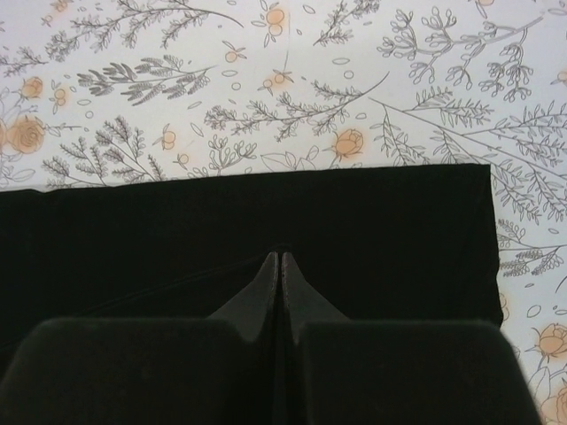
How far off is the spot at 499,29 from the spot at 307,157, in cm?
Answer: Somewhere around 14.8 cm.
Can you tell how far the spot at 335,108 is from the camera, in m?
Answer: It's roughly 0.235 m from the lens.
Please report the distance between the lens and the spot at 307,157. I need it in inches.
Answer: It's 9.3 in away.
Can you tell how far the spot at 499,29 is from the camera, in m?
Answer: The depth is 0.223 m.
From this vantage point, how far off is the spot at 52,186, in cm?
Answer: Approximately 26.5 cm.
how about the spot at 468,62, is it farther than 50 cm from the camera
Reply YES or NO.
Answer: NO
